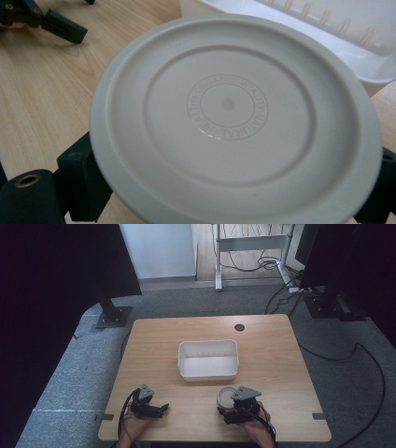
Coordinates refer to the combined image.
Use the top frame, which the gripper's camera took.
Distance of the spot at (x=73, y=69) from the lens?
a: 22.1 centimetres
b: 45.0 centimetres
a
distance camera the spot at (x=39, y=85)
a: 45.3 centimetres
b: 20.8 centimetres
b
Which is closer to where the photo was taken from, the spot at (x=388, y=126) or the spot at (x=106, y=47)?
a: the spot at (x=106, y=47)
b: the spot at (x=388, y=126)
b
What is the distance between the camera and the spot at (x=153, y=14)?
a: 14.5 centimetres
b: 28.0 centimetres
b
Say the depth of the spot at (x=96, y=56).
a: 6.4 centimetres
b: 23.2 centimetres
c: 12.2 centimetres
b
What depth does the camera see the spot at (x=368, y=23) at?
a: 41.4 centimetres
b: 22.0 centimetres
b
